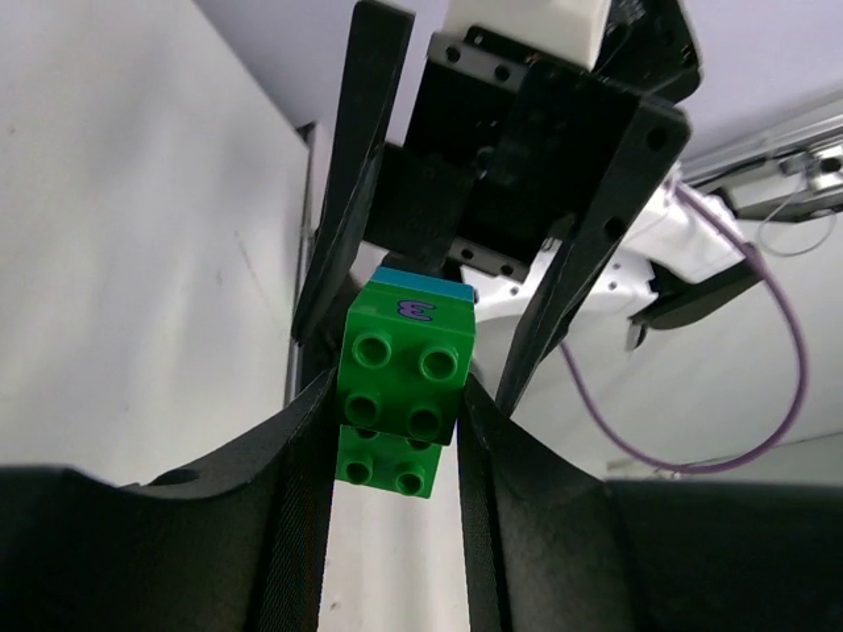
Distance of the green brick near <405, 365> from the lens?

approximately 0.122 meters

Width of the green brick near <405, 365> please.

approximately 0.029 meters

